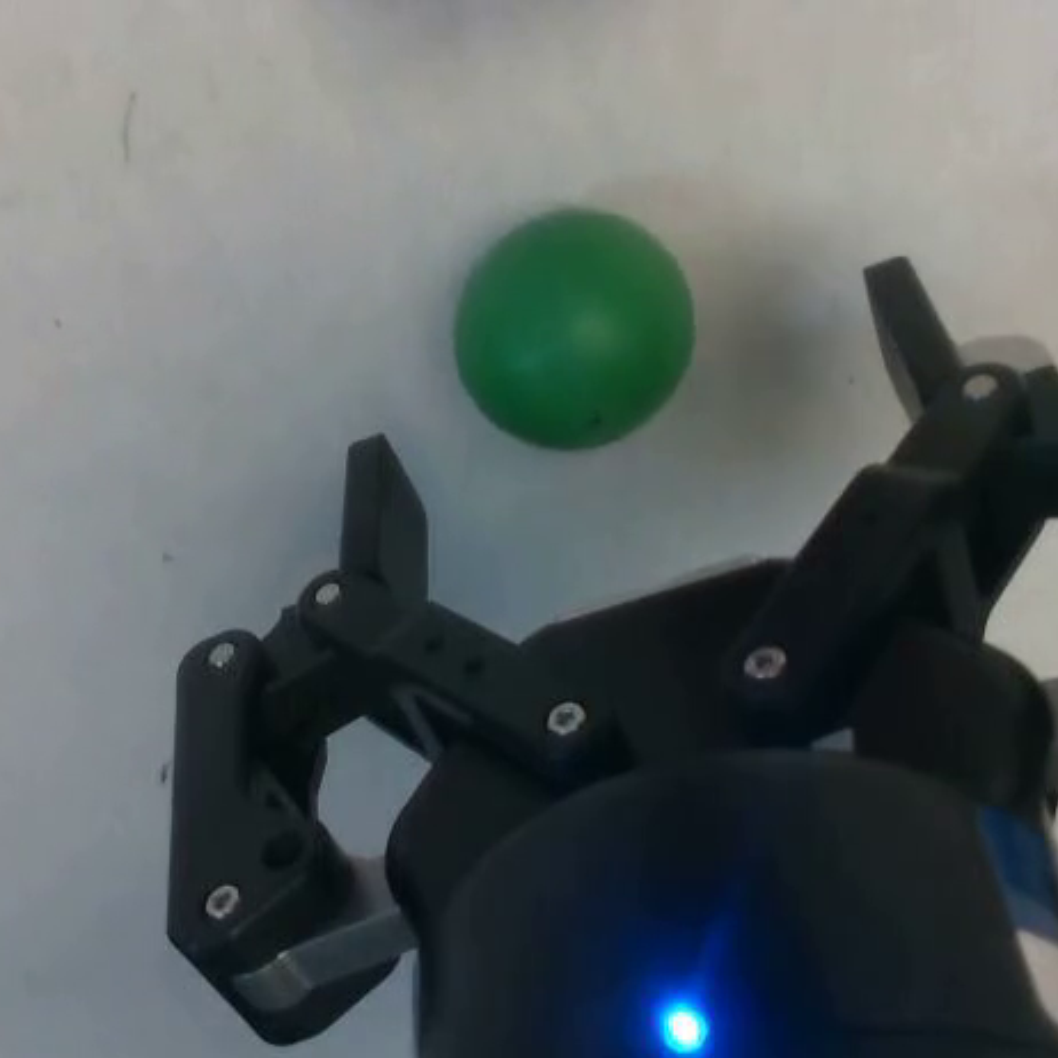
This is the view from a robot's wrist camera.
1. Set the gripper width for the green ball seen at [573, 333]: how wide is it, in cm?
4.3 cm.
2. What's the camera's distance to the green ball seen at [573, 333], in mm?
240 mm.
